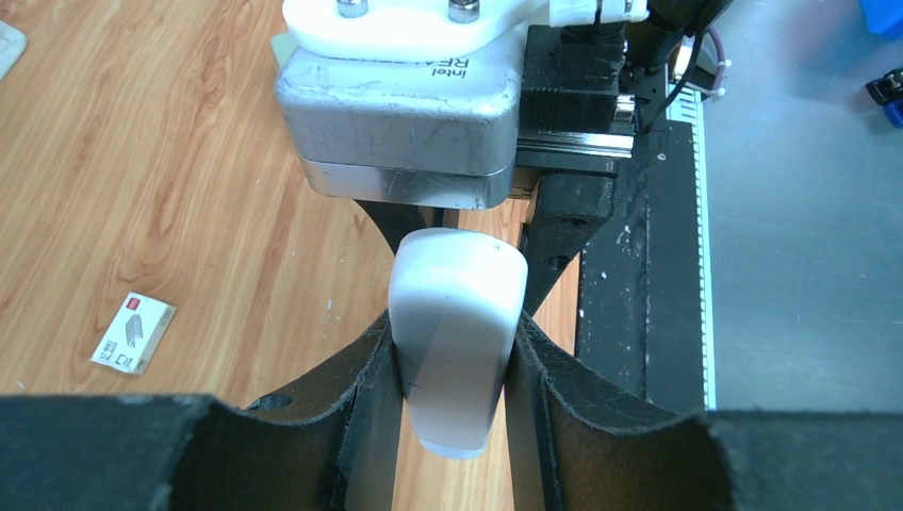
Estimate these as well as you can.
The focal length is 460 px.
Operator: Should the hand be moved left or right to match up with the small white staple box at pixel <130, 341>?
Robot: left
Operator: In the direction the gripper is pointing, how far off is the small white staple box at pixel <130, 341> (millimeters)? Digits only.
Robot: 81
